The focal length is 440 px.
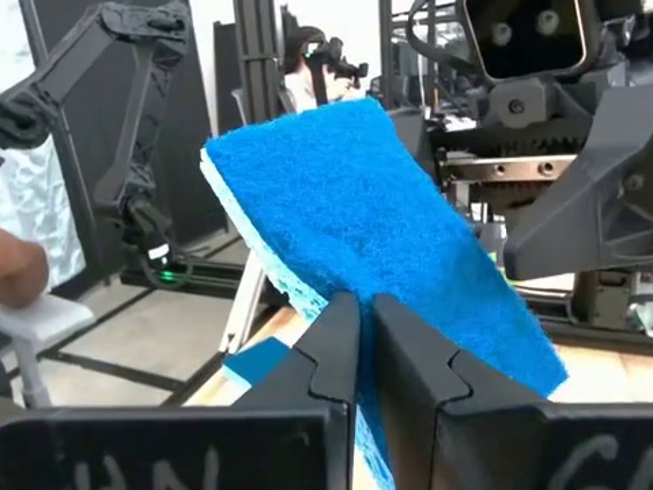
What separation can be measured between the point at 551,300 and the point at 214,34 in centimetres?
371.3

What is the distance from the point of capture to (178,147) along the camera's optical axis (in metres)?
3.217

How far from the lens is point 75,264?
260.6 cm

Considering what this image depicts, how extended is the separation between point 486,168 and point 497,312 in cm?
9.0

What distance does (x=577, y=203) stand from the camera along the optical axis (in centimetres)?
12.3

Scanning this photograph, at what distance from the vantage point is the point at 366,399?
3.75 inches

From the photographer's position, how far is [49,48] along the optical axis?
2.391m

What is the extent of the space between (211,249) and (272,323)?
9.236ft

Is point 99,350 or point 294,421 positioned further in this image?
point 99,350

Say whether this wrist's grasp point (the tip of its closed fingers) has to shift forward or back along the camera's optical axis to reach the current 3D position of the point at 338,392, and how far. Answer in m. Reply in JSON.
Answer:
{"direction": "back", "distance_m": 0.048}

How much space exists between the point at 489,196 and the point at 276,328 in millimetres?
364

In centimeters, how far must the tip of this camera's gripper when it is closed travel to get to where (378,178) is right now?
4.0

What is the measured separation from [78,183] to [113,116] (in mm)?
511

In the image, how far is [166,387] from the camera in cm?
172.2

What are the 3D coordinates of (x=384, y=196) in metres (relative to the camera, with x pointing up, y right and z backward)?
(0.014, 0.016, -0.124)

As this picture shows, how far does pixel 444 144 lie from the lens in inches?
8.17

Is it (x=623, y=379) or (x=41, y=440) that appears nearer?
(x=41, y=440)

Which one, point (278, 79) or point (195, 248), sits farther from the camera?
point (195, 248)

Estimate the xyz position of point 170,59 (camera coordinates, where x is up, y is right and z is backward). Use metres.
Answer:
(0.263, -0.220, -0.619)

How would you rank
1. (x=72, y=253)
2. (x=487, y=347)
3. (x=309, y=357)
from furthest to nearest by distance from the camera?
(x=72, y=253)
(x=487, y=347)
(x=309, y=357)

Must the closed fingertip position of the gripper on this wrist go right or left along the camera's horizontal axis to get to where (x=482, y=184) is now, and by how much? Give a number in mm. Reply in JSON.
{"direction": "right", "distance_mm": 60}

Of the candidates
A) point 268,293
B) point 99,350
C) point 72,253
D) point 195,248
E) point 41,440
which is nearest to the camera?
point 41,440

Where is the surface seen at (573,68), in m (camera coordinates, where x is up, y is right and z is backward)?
(0.071, 0.099, -0.174)

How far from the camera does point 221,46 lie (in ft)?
11.600

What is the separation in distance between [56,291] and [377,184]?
2.813 meters

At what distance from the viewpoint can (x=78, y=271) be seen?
2.623 meters

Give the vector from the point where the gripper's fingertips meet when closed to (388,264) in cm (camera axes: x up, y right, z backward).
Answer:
(1.2, 0.5, -0.7)
